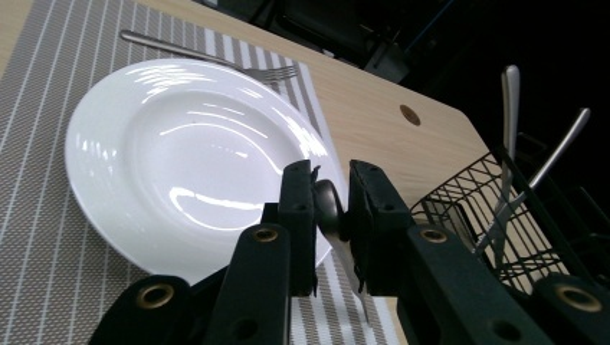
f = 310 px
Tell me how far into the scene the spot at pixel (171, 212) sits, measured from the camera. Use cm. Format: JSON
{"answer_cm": 22.3}

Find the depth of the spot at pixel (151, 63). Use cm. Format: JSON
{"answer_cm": 25.2}

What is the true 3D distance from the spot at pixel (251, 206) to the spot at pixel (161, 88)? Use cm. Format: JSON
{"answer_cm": 12.0}

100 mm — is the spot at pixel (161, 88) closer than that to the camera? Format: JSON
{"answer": false}

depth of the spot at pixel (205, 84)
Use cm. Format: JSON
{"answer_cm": 27.9}

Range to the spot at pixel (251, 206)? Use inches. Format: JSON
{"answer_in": 10.4}

